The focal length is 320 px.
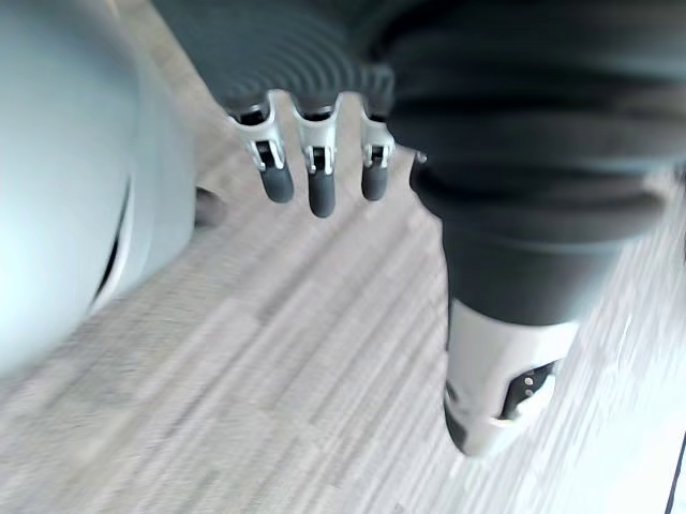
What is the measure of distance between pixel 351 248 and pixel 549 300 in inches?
28.27

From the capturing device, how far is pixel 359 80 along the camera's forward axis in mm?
78

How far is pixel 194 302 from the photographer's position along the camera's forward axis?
1.861 ft

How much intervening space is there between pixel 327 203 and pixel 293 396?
1.965 feet

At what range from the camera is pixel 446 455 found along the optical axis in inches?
39.30

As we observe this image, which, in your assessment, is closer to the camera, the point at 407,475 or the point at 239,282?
the point at 239,282

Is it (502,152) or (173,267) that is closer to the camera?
(502,152)

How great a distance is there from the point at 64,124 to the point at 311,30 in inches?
6.14

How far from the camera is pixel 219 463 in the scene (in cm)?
60.3

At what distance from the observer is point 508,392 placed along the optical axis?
0.297ft

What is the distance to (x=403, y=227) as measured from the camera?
34.10 inches

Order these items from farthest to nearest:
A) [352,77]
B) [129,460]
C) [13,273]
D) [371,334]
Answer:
[371,334] > [129,460] > [13,273] > [352,77]

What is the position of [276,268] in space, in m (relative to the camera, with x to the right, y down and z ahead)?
(-0.156, 0.004, 0.656)

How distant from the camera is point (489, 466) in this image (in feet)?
3.739

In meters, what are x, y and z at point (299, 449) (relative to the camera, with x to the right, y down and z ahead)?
(-0.115, 0.396, 0.700)

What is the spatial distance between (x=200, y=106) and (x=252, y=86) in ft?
1.856

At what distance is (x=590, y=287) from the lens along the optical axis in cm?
5.0

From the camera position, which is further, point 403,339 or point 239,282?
point 403,339

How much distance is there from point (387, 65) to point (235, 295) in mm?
609

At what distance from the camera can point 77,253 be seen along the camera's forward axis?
18.0 centimetres

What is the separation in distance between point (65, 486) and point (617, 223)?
0.709 meters

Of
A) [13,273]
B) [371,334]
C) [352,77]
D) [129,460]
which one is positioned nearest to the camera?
[352,77]

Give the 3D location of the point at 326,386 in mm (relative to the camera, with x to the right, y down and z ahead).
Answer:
(-60, 273, 737)
